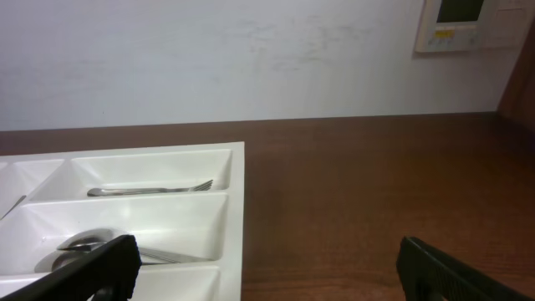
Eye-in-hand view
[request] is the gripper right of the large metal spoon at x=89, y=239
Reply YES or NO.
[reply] YES
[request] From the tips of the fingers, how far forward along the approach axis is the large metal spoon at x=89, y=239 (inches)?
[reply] approximately 6.6 inches
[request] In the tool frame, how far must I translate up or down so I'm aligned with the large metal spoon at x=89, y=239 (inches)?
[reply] 6.0 inches down
